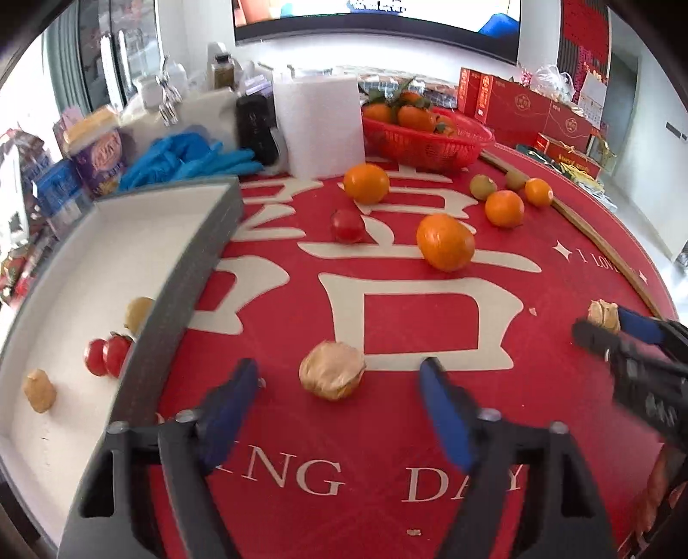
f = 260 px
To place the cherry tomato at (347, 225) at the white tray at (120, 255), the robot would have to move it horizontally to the left in the image.
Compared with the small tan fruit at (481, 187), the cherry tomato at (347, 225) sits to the left in the photo.
